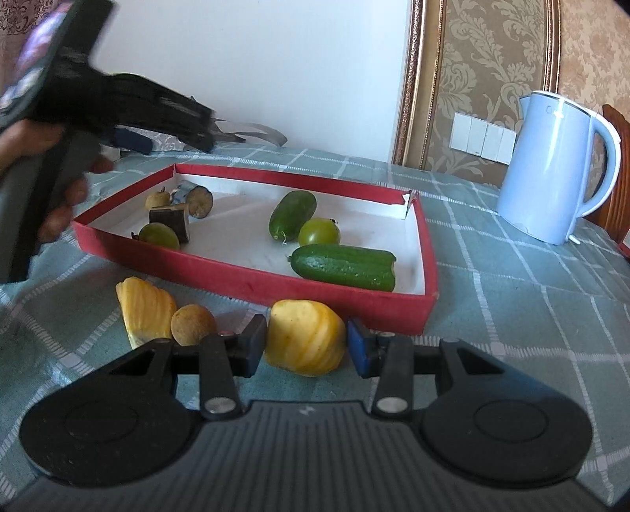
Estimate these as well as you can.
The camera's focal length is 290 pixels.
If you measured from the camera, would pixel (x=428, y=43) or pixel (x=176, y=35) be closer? pixel (x=428, y=43)
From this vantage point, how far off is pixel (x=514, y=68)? 467 mm
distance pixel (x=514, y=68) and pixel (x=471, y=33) 135 mm
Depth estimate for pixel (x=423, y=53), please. 513 mm
